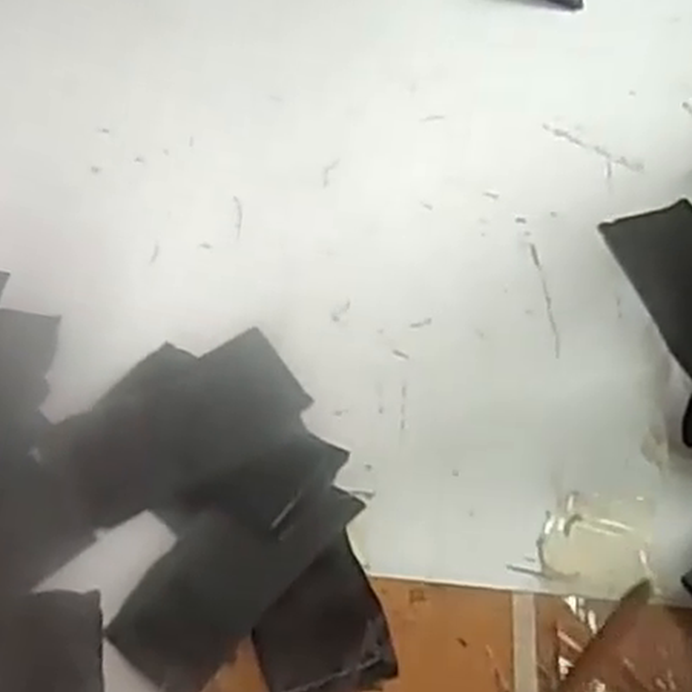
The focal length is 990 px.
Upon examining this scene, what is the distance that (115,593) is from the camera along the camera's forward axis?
0.429 metres

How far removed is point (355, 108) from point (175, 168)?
117mm

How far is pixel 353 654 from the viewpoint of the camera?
40.4 cm

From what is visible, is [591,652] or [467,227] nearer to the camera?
[591,652]

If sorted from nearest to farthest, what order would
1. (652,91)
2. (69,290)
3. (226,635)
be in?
(226,635), (69,290), (652,91)

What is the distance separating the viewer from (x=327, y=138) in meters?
0.588

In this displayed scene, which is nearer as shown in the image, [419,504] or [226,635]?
[226,635]

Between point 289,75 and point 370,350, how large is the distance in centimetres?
20.8

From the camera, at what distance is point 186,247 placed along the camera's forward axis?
1.771 ft

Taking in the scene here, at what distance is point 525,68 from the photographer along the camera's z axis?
63.0 cm

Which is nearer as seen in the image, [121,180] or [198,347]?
[198,347]

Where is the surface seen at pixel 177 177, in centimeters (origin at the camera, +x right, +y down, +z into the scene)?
(-9.8, -9.9, 56.7)

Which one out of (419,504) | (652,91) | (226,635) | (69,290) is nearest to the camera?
(226,635)

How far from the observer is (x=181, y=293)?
52.0cm

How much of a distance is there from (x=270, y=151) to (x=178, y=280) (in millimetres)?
108

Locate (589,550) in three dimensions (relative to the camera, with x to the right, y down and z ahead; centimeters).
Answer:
(11.0, 9.2, 45.8)

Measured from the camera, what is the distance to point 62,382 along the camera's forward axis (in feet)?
1.587

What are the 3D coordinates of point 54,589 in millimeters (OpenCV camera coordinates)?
(-128, 107, 429)

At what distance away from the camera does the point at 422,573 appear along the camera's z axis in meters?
0.444

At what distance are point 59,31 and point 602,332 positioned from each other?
0.396 metres

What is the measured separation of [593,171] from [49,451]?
344 mm

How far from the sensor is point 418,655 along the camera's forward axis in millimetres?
413

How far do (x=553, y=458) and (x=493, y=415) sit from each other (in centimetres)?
3.5
